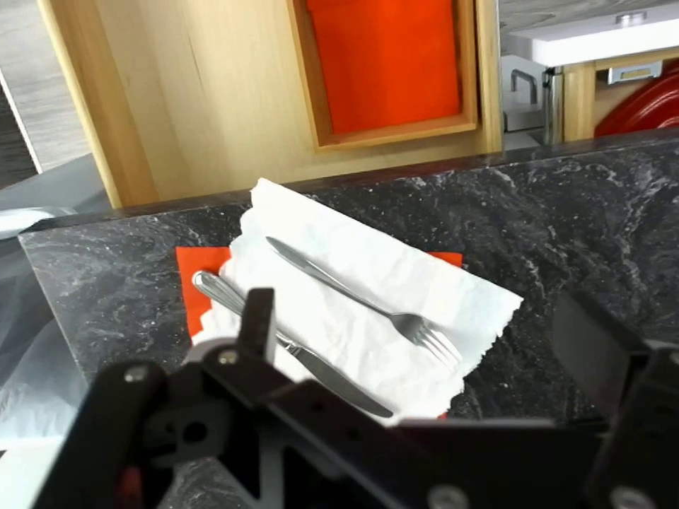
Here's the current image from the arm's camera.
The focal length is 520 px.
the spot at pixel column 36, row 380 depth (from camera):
0.887m.
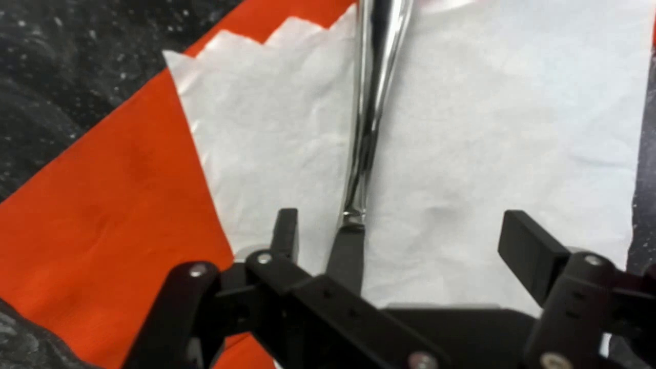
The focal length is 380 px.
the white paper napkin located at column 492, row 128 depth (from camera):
0.169m.
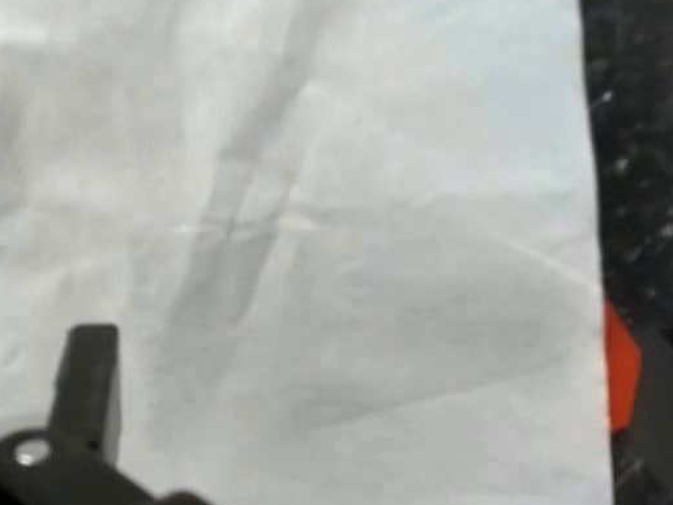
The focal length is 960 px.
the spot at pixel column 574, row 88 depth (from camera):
0.181m.
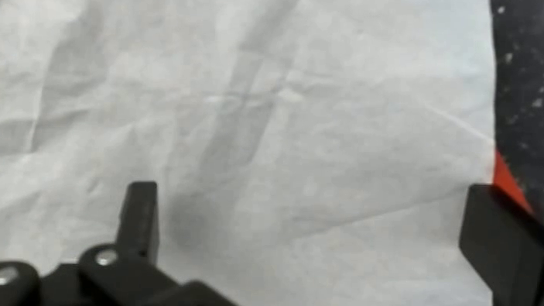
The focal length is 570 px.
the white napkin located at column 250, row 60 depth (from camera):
0.158m.
